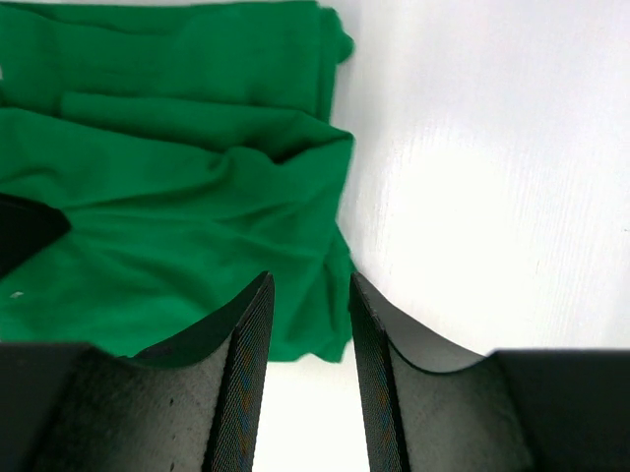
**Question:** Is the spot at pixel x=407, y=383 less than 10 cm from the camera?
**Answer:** yes

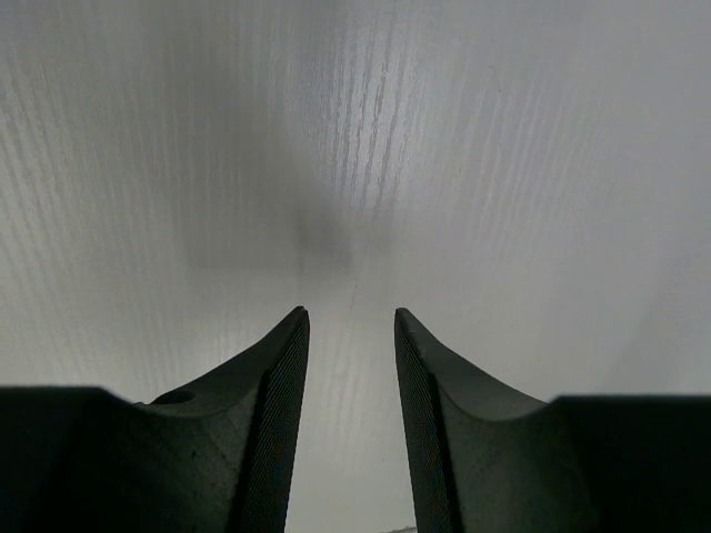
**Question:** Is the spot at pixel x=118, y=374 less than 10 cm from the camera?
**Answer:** no

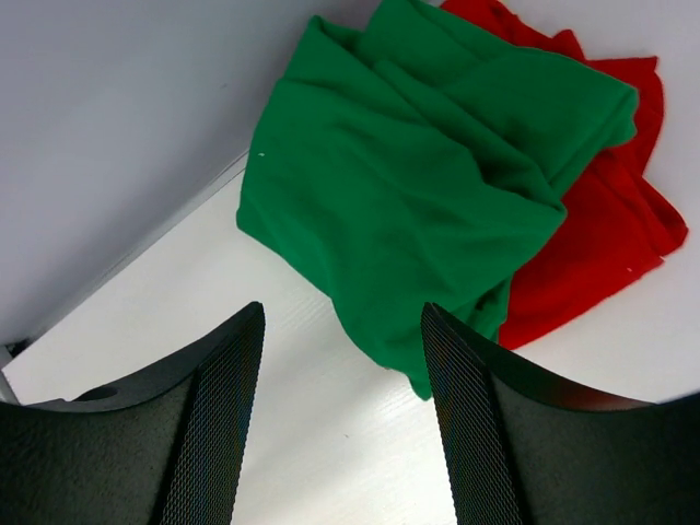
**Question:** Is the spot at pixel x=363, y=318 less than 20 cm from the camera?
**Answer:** no

